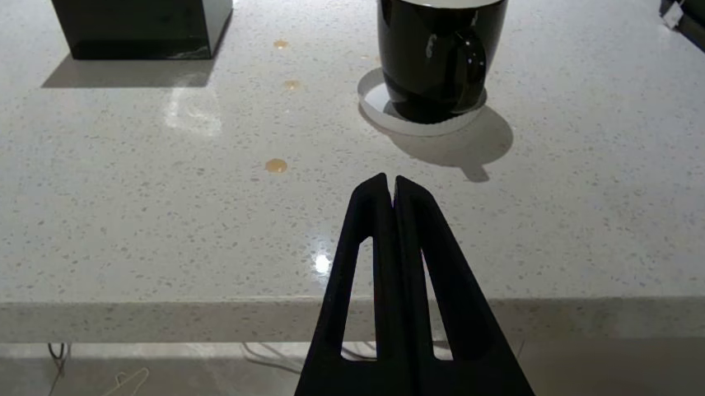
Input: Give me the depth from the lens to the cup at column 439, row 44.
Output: 14.2 in
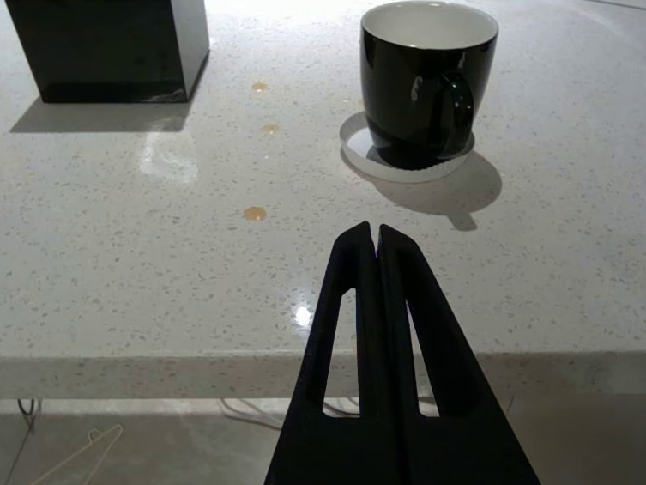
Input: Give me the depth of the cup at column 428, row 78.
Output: 13.9 in
